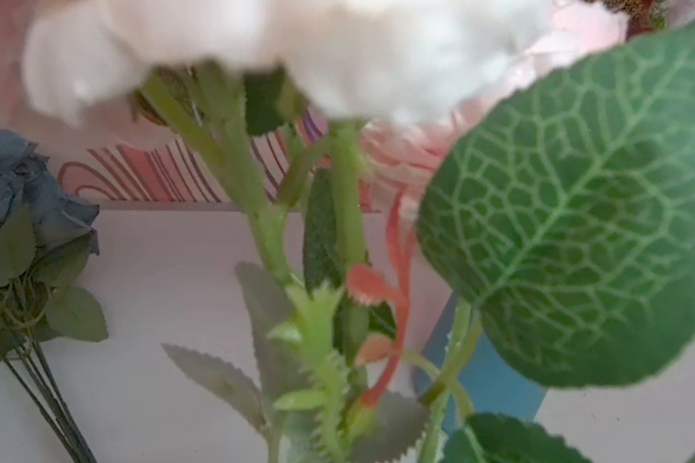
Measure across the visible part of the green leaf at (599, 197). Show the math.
True size ≈ 3.6 cm
Edge pixels: (552, 72), (663, 367)
Size in the image = √((663 − 552)² + (367 − 72)²) = 315 px
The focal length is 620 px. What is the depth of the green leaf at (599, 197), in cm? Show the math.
Depth = focal length × true size / size in the image = 620 × 3.6 / 315 = 7.1 cm
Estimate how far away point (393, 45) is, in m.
0.050
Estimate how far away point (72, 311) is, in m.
0.432
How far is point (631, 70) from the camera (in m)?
0.071
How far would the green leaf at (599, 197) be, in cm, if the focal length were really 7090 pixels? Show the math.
Depth = focal length × true size / size in the image = 7090 × 3.6 / 315 = 81.0 cm
